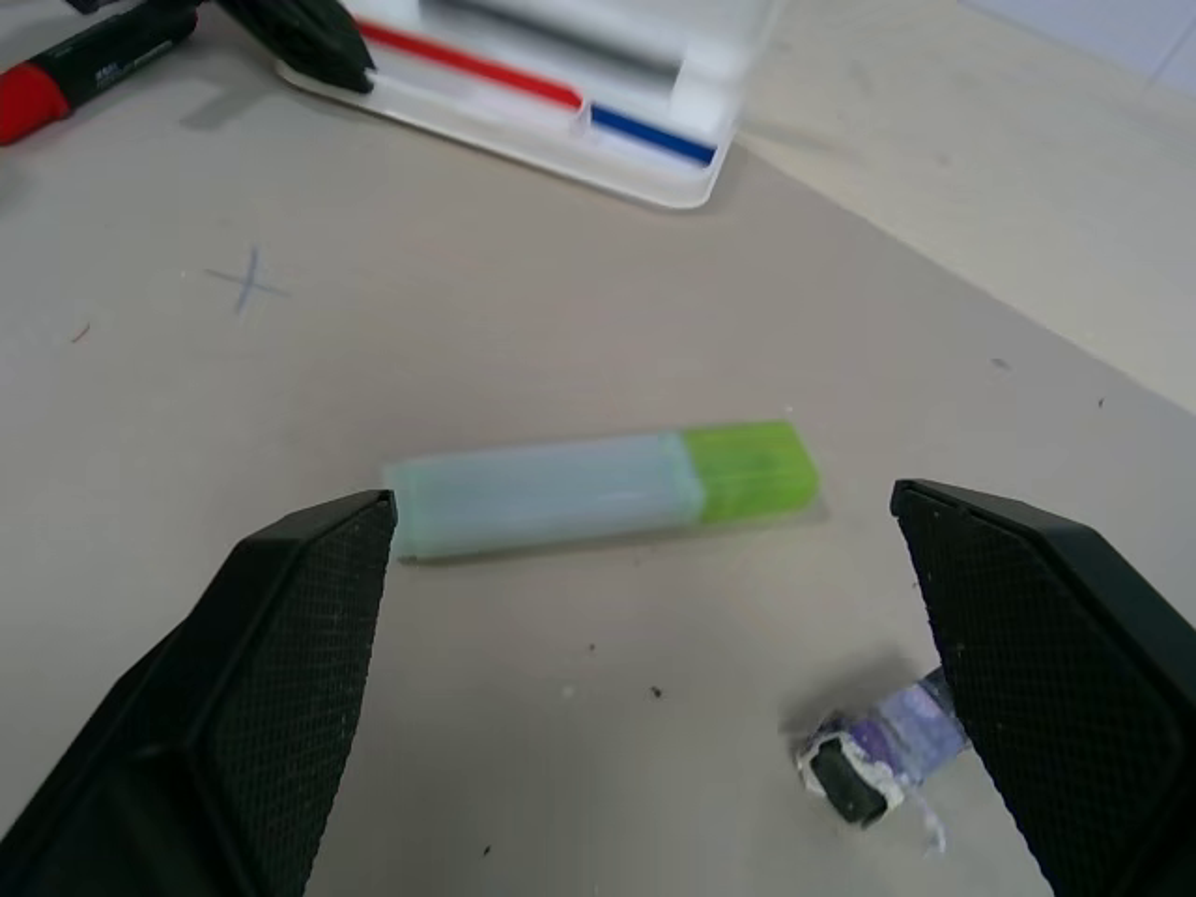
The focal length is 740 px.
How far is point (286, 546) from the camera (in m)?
0.07
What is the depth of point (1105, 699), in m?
0.06
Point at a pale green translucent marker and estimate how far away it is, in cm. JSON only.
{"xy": [496, 499], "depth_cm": 17.3}
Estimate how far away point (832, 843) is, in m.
0.15
